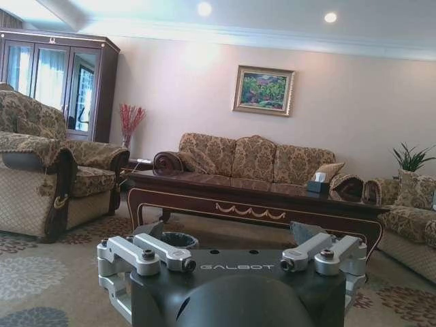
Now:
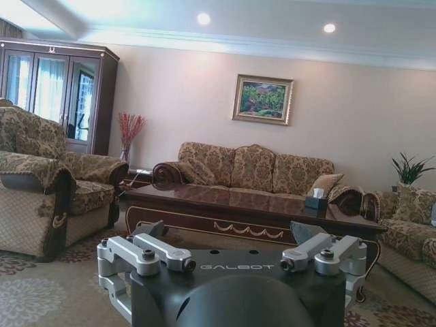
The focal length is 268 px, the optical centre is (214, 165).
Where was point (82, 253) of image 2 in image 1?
[83, 236]
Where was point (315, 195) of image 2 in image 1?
[316, 179]
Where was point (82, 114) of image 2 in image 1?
[83, 108]
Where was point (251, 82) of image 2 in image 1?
[252, 73]
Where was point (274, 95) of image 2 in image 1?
[274, 86]
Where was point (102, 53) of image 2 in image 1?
[103, 43]
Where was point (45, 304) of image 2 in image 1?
[47, 279]
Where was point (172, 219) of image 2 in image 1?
[173, 201]
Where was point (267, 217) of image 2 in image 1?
[269, 198]
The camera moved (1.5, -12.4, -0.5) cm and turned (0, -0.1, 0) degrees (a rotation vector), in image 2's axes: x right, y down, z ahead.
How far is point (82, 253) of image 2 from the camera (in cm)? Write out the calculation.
Same point in image 1: (83, 236)
Lens distortion: small
With the camera's turn undone = (83, 236) rotated by (0, 0.1, 0) degrees = (84, 236)
Disparity in y = 236 − 253 = -17 px
Pixels from centre = 236 − 165 = 71 px
Depth = (focal length × move down − pixels from centre × move ahead) / disparity = (268 × (-12.4) − 71 × (-0.5)) / (-17) = (-3323.2 − (-35.5)) / (-17) = -3287.7 / (-17) = 193.4 cm
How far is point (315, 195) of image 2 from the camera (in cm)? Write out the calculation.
Same point in image 1: (316, 179)
Lens distortion: small
With the camera's turn undone = (316, 179) rotated by (0, 0.1, 0) degrees = (317, 179)
Disparity in y = 179 − 195 = -16 px
Pixels from centre = 179 − 165 = 14 px
Depth = (focal length × move down − pixels from centre × move ahead) / disparity = (268 × (-12.4) − 14 × (-0.5)) / (-16) = (-3323.2 − (-7)) / (-16) = -3316.2 / (-16) = 207.3 cm
